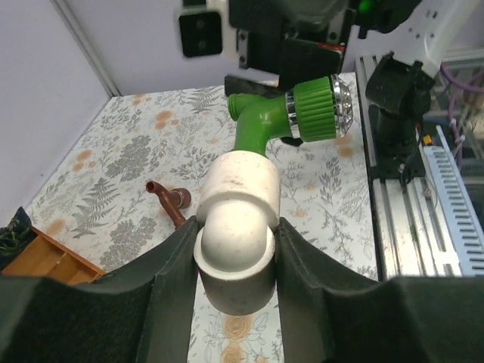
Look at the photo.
Which way in the image would the white fitting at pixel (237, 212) need to slide to cover the ribbed green knob, left or right? -> right
If someone said the white fitting is farther from the camera than the ribbed green knob, would they be right or wrong? -> wrong
To crop this photo so the white fitting is cut out but the ribbed green knob stays in, which side should be trimmed: right or left? -> left
With two side-by-side cameras at this spot, which would have the smaller pixel offset between views: the white fitting or the ribbed green knob? -> the ribbed green knob
